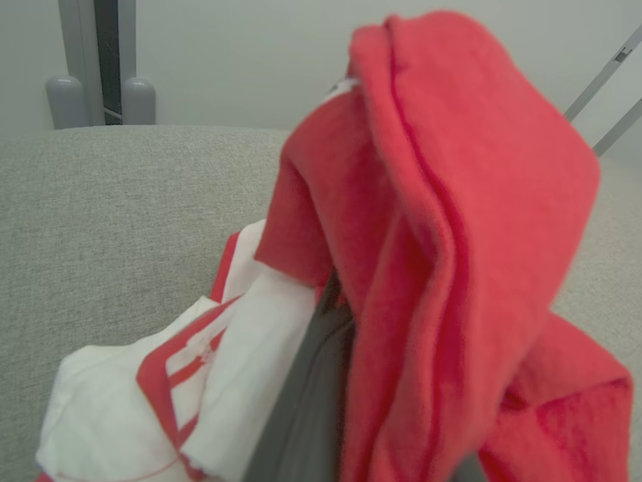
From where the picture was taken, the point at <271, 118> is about 0.62 metres away.
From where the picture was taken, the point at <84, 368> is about 0.13 metres away.
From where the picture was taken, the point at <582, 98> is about 0.88 metres away.
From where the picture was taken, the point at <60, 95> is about 0.46 metres away.
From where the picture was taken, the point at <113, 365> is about 0.13 metres away.
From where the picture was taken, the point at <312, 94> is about 0.60 metres away.
